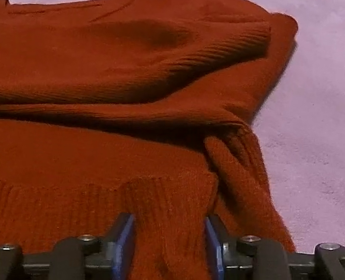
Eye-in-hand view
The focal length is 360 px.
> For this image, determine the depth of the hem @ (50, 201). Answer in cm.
about 15.3 centimeters
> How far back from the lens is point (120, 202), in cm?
about 15.1 centimeters
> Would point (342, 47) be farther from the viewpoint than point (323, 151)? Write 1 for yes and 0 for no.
1
